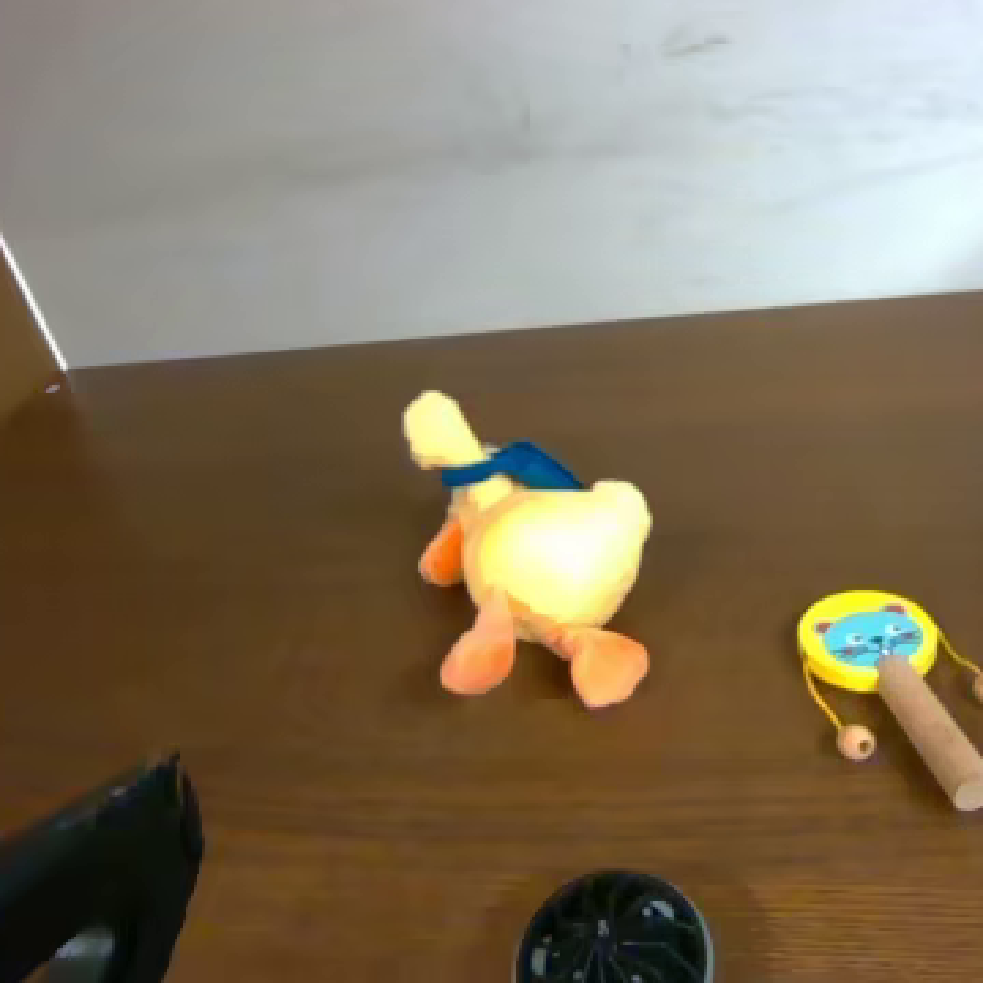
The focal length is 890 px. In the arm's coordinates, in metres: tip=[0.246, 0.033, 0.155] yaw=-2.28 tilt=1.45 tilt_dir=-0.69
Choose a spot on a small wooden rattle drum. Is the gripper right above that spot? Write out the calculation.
Small wooden rattle drum: at (869, 632)
Where the gripper would land: below the image
Gap right in the image: about 0.073 m
Gap up in the image: about 0.187 m
Image right, in the arm's axes = (cos(yaw), sin(yaw)) = (cos(-2.28), sin(-2.28)) = (-0.651, -0.759)
Image up, in the arm's axes = (-sin(yaw), cos(yaw)) = (0.759, -0.651)
Move = gap right * image right + gap up * image up = 0.073 * (-0.651, -0.759) + 0.187 * (0.759, -0.651) = (0.094, -0.177) m
Target = tip + move = (0.246, 0.033) + (0.094, -0.177) = (0.340, -0.144) m
Distance to move = sqrt(0.094^2 + (-0.177)^2) = 0.200 m
Lined up (within 0.02 m)? 0.200 >= 0.02, so no
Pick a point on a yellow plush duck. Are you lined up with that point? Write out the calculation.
Yellow plush duck: at (542, 544)
Where the gripper would land: below the image
Gap right in the image: about -0.045 m
Gap up in the image: about 0.209 m
Image right, in the arm's axes = (cos(yaw), sin(yaw)) = (cos(-2.28), sin(-2.28)) = (-0.651, -0.759)
Image up, in the arm's axes = (-sin(yaw), cos(yaw)) = (0.759, -0.651)
Move = gap right * image right + gap up * image up = -0.045 * (-0.651, -0.759) + 0.209 * (0.759, -0.651) = (0.188, -0.102) m
Target = tip + move = (0.246, 0.033) + (0.188, -0.102) = (0.434, -0.069) m
Distance to move = sqrt(0.188^2 + (-0.102)^2) = 0.214 m
Lined up (within 0.02 m)? 0.214 >= 0.02, so no
